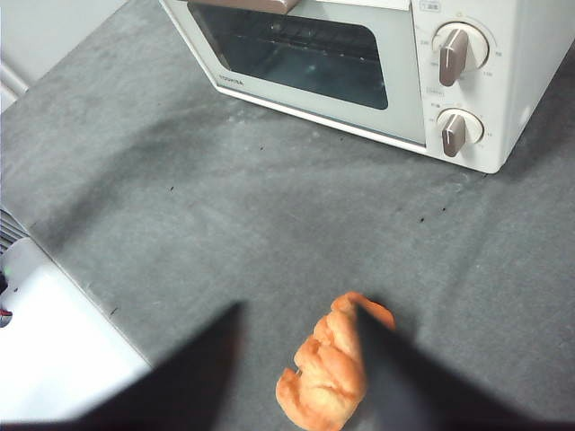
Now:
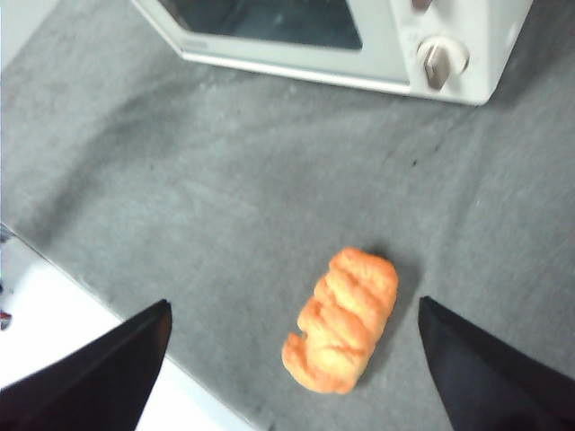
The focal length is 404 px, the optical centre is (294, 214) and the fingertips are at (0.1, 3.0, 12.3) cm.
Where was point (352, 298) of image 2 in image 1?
[350, 342]
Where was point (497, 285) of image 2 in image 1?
[488, 347]
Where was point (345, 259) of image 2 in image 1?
[347, 303]
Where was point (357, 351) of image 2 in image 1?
[348, 394]
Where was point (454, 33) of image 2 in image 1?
[474, 107]
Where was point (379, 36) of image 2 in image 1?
[404, 100]
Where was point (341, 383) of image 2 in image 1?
[330, 424]
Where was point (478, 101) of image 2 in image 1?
[488, 170]
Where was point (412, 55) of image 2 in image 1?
[433, 121]
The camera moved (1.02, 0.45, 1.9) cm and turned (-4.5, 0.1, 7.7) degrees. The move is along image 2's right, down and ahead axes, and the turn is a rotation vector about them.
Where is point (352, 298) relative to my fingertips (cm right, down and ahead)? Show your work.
In image 1: (350, 342)
Lens distortion: small
Corrected for the turn = (350, 342) rotated by (4.5, -0.1, -7.7) degrees = (362, 300)
Parallax in x = 362 − 352 = 10 px
Pixels from centre = 362 − 294 = 68 px
Depth = (focal length × move right − pixels from centre × move ahead) ÷ parallax = (404 × 1.02 − 68 × 1.9) ÷ 10 = (412.08 − 129.2) ÷ 10 = 282.88 ÷ 10 = 28.3 cm
Right of the camera = (x − centre x) × depth ÷ focal length = (352 − 294) × 28.3 ÷ 404 = 4.1 cm
Down from the camera = (y − centre y) × depth ÷ focal length = (298 − 214) × 28.3 ÷ 404 = 5.9 cm
Offset = (right, down, depth) − fingertips = (4.1, 5.9, 28.3) − (0.1, 3.0, 12.3) = (4.0, 2.9, 16.0) cm
Between the fingers? no
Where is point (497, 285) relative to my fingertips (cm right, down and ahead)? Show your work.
In image 1: (488, 347)
Lens distortion: small
Corrected for the turn = (488, 347) rotated by (4.5, -0.1, -7.7) degrees = (497, 286)
Parallax in y = 286 − 285 = 1 px, too small to triangulate
Depth by eye ≈ 29.0 cm
Right of the camera ≈ 14.4 cm
Down from the camera ≈ 5.1 cm
Offset = (right, down, depth) − fingertips = (14.4, 5.1, 29.0) − (0.1, 3.0, 12.3) = (14.3, 2.1, 16.7) cm
Between the fingers? no
